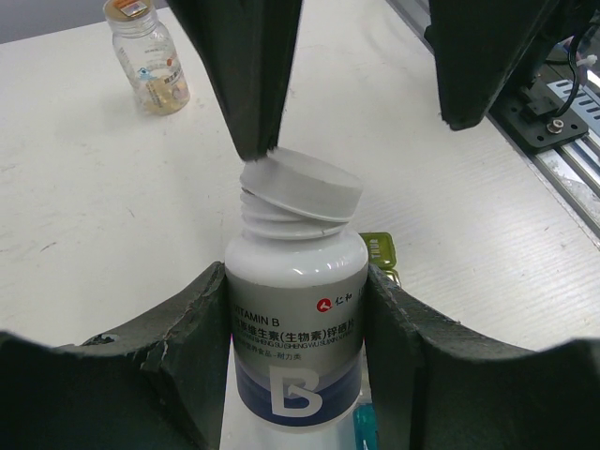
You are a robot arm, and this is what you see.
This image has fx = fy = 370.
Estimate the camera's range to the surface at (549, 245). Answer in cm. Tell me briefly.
Depth: 29.4 centimetres.

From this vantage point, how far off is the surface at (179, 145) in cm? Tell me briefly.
Roughly 34.3 centimetres from the viewpoint.

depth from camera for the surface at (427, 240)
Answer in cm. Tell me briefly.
Roughly 29.7 centimetres from the viewpoint.

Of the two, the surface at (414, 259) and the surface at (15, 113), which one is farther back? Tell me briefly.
The surface at (15, 113) is farther.

